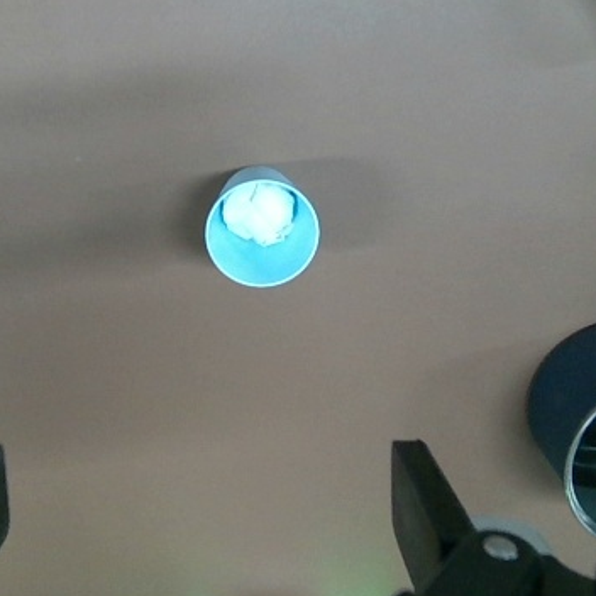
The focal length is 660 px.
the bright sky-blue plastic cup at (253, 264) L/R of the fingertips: right
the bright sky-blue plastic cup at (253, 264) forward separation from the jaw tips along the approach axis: 0.327 metres
